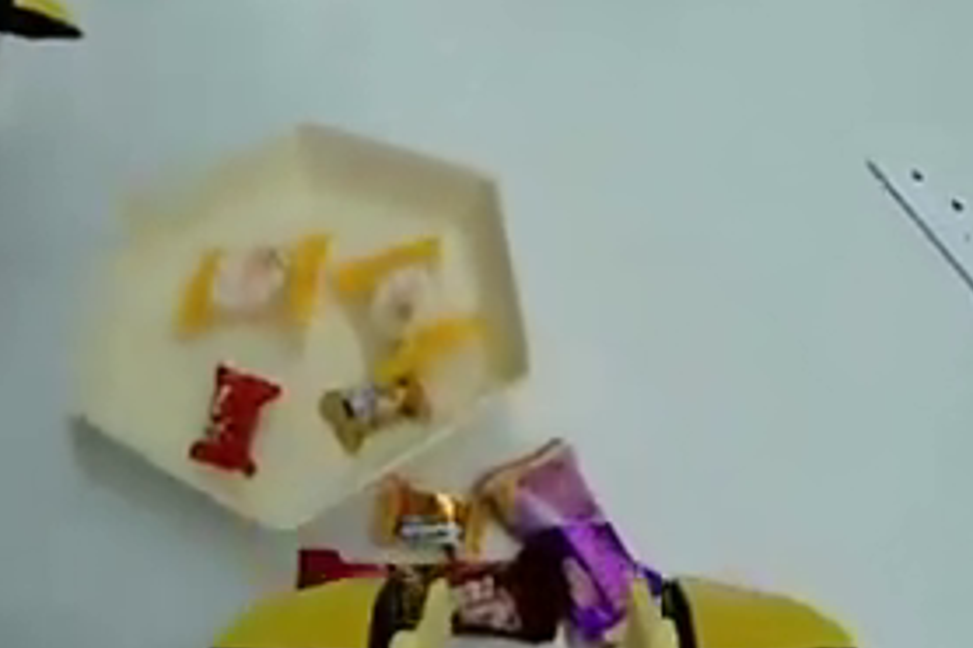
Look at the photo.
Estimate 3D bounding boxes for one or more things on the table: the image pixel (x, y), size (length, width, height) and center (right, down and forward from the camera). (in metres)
- purple candy bar: [600, 569]; [0.065, 0.034, 0.020]; [0.036, 0.089, 0.271] m

